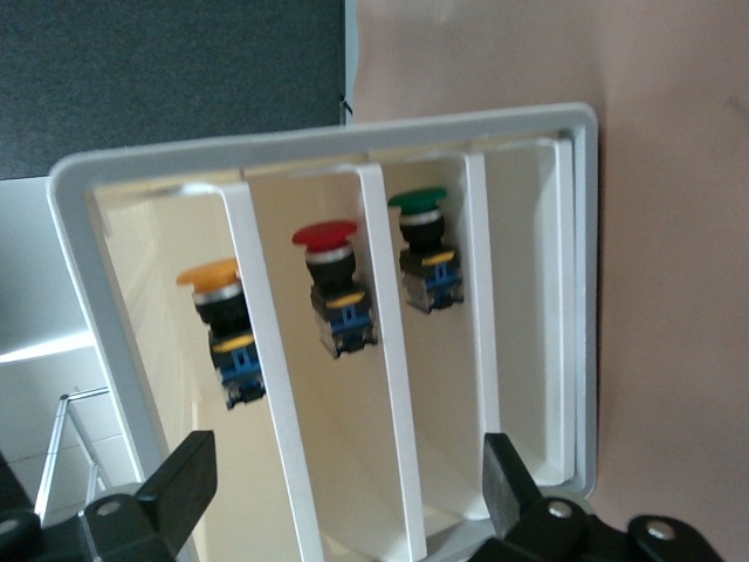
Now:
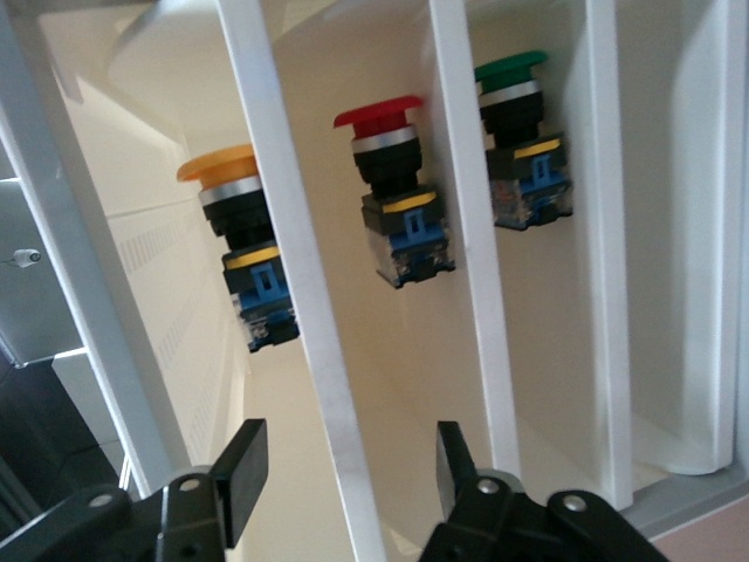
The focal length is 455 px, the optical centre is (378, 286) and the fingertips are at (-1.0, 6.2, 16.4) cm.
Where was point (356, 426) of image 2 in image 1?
[304, 463]
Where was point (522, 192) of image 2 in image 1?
[427, 287]
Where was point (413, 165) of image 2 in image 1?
[349, 272]
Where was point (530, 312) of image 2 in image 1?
[436, 365]
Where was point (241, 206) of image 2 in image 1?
[224, 306]
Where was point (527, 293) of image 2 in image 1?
[434, 350]
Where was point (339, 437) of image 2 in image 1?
[292, 469]
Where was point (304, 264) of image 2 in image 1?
[273, 357]
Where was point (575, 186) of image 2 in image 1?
[465, 282]
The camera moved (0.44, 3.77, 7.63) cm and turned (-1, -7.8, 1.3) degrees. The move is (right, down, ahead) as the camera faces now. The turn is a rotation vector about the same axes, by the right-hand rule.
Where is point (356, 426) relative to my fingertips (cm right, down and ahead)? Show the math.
Match in image 1: (304, 463)
Lens distortion: small
Corrected for the turn = (304, 463) rotated by (1, 7.8, -1.3) degrees = (371, 453)
Disparity in y = 453 - 426 = 27 px
Pixels from centre = 453 - 286 = 167 px
Depth = (focal length × move down - pixels from centre × move ahead) / disparity = (455 × 3.77 - 167 × 7.63) / 27 = (1715.35 - 1274.21) / 27 = 441.14 / 27 = 16.3 cm
Right of the camera = (x - centre x) × depth / focal length = (356 - 378) × 16.3 / 455 = -0.8 cm
Down from the camera = (y - centre y) × depth / focal length = (426 - 286) × 16.3 / 455 = 5.0 cm
From the fingertips = (right, down, depth) - fingertips = (-0.8, 5.0, 16.3) - (-1.0, 6.2, 16.4) = (0.2, -1.2, -0.1) cm
Between the fingers? maybe
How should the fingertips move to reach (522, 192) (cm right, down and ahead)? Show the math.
Match in image 1: (427, 287)
Lens distortion: small
Corrected for the turn = (427, 287) rotated by (1, 7.8, -1.3) degrees = (491, 277)
Disparity in y = 277 - 192 = 85 px
Pixels from centre = 277 - 286 = -9 px
Depth = (focal length × move down - pixels from centre × move ahead) / disparity = (455 × 3.77 - (-9) × 7.63) / 85 = (1715.35 - (-68.67)) / 85 = 1784.02 / 85 = 21.0 cm
Right of the camera = (x - centre x) × depth / focal length = (522 - 378) × 21.0 / 455 = 6.6 cm
Down from the camera = (y - centre y) × depth / focal length = (192 - 286) × 21.0 / 455 = -4.3 cm
From the fingertips = (right, down, depth) - fingertips = (6.6, -4.3, 21.0) - (-1.0, 6.2, 16.4) = (7.6, -10.5, 4.6) cm
Between the fingers? no
